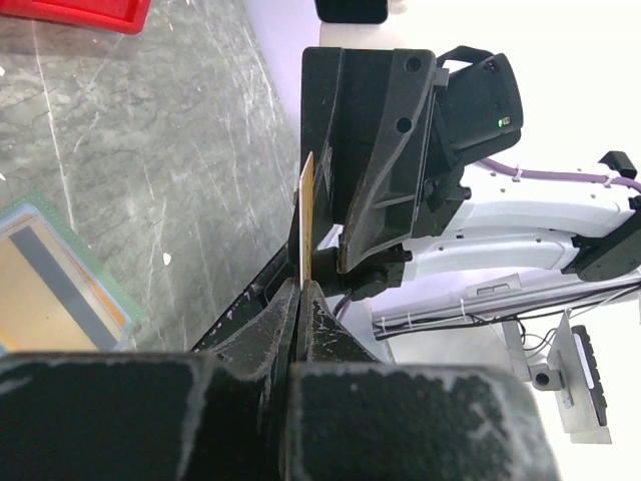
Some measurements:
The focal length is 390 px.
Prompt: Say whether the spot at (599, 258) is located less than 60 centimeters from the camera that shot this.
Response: yep

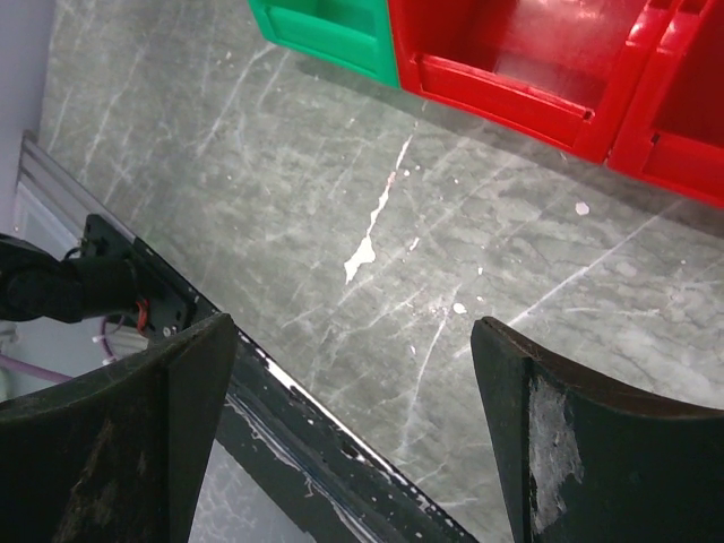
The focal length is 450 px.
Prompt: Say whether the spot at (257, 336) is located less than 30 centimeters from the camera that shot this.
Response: nope

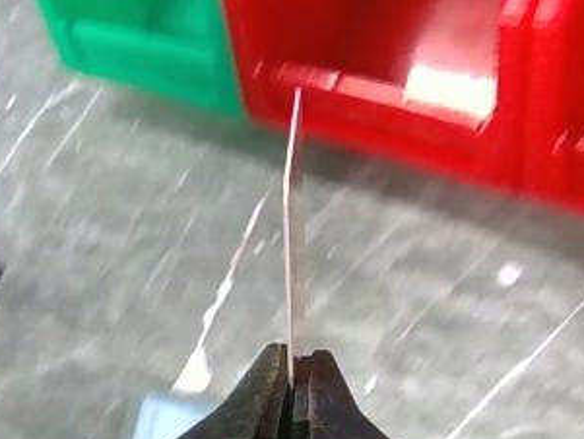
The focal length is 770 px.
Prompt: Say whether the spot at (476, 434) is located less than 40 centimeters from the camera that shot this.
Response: yep

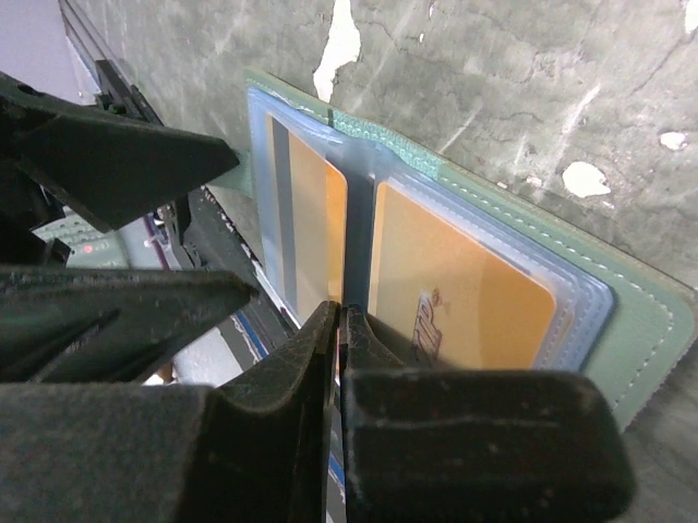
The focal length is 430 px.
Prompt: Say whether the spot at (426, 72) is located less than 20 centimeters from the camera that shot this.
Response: yep

